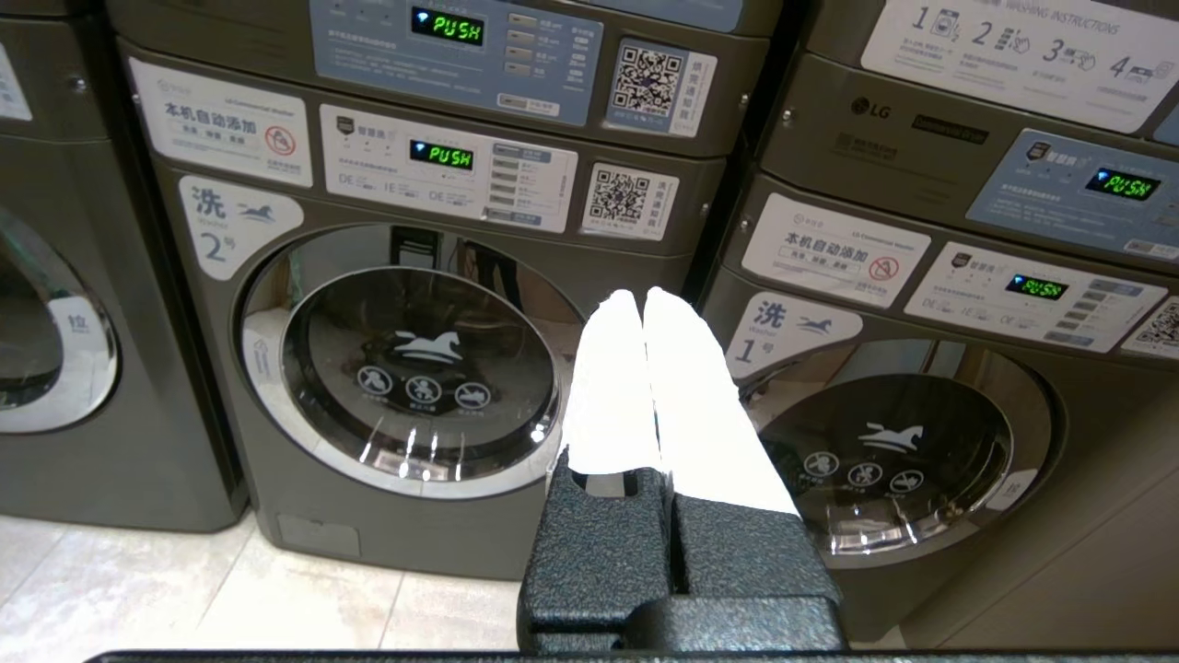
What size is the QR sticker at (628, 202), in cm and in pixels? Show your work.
Actual size ≈ 9.9 cm
Opposite edges: (588, 195), (670, 210)
Size in pixels = √((670 − 588)² + (210 − 195)²) = 83 px
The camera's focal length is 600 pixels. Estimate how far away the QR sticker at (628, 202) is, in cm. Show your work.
Depth = focal length × actual size ÷ size in pixels = 600 × 9.9 ÷ 83 = 71.6 cm
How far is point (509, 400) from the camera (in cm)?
95.0
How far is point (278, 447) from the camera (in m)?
1.01
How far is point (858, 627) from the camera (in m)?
1.31
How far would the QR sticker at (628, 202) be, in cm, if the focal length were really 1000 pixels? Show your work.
Depth = focal length × actual size ÷ size in pixels = 1000 × 9.9 ÷ 83 = 119.3 cm
